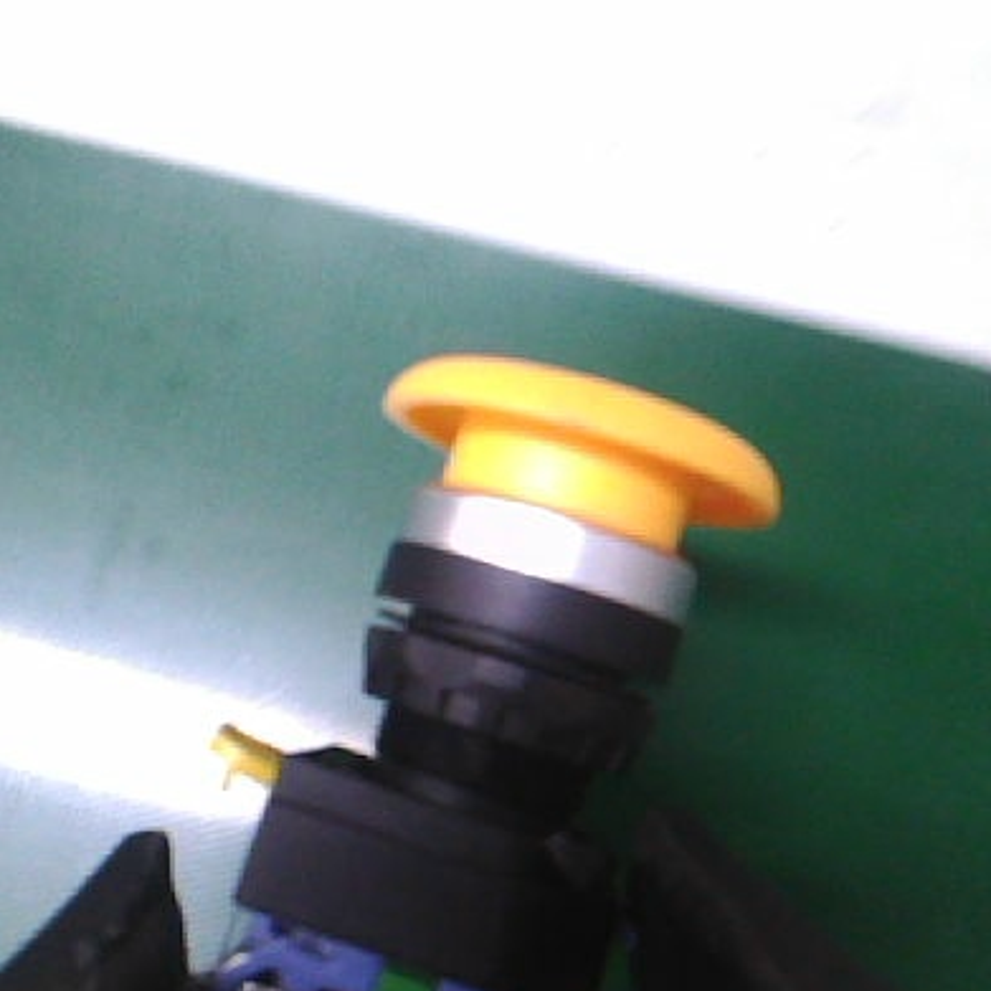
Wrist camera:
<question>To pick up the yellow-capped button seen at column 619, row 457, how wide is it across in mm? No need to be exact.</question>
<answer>Around 12 mm</answer>
